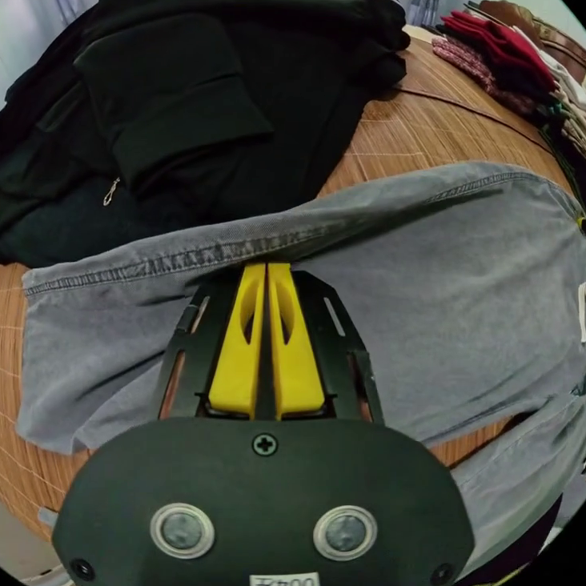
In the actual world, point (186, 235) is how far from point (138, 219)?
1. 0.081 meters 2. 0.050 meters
1
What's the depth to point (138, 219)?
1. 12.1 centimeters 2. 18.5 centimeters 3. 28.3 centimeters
2
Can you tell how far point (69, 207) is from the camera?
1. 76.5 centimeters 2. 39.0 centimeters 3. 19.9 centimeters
3
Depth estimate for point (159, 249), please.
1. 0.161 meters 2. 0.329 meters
1
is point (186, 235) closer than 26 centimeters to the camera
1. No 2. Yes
2
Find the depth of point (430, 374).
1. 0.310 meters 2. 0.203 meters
2
